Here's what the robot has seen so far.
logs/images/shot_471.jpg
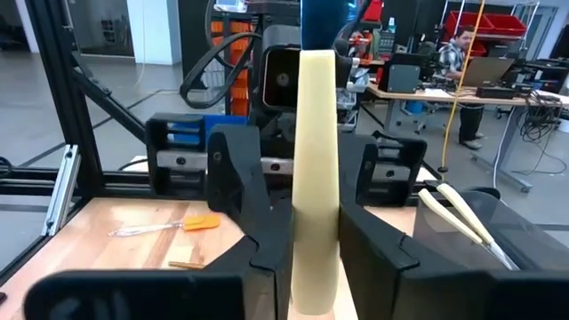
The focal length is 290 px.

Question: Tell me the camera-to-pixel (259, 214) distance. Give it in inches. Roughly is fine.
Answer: 5

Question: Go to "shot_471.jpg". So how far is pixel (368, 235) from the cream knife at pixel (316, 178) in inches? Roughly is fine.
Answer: 1

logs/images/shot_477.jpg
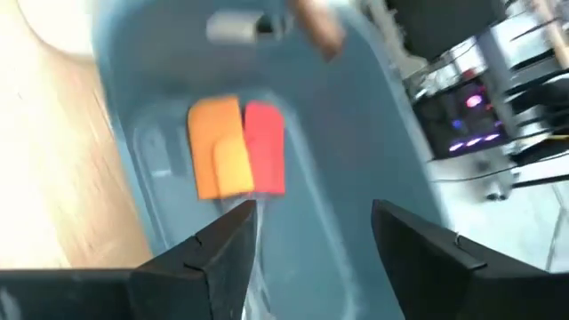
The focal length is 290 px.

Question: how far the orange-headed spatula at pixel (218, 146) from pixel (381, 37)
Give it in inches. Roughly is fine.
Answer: 85

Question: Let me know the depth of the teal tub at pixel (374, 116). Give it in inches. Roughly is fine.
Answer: 7

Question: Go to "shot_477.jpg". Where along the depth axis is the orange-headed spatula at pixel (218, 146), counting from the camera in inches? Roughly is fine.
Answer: 6

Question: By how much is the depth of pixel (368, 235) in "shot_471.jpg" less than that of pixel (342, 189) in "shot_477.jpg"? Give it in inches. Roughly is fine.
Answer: 5

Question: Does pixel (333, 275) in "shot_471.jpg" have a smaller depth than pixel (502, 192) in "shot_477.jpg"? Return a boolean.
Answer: true

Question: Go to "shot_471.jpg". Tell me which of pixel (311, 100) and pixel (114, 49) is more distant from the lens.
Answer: pixel (114, 49)

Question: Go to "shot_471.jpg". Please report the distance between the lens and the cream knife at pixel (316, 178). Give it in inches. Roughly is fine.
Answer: 4

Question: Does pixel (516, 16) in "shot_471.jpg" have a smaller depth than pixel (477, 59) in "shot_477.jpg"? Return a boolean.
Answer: false

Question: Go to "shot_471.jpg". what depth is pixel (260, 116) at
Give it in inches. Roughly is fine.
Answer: 8

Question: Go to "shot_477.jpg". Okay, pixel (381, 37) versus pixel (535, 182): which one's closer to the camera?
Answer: pixel (381, 37)

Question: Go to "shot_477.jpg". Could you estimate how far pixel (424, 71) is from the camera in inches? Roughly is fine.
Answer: 78

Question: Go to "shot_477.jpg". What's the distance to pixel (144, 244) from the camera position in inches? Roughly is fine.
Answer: 6

